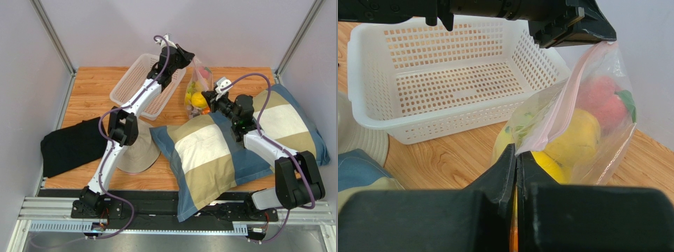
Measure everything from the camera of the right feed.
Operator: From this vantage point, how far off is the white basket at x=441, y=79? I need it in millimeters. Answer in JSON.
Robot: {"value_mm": 502}
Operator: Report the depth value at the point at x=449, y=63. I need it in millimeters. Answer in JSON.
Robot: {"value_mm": 526}
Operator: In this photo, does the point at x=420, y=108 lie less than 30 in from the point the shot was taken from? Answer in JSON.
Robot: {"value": true}
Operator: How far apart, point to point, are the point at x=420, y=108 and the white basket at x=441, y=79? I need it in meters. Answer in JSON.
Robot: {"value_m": 0.094}
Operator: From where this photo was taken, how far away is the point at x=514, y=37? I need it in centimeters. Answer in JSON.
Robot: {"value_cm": 53.3}
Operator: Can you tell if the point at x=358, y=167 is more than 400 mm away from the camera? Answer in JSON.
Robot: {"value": false}
